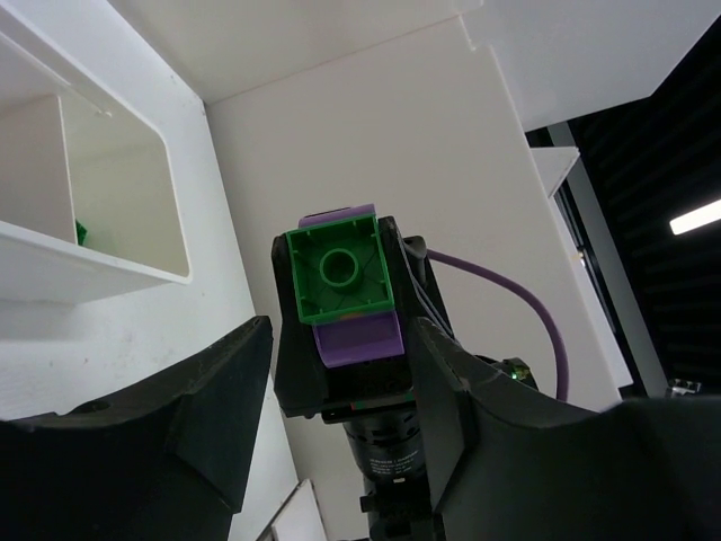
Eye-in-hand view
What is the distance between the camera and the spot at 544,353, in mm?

737 millimetres

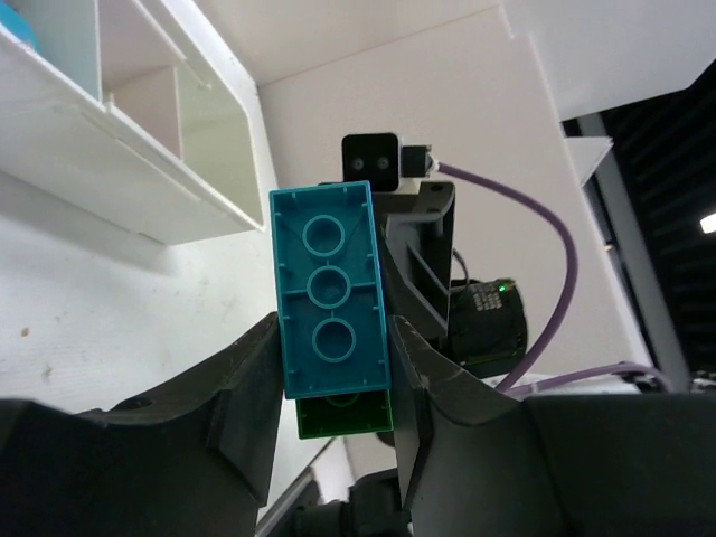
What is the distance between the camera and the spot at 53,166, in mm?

256 millimetres

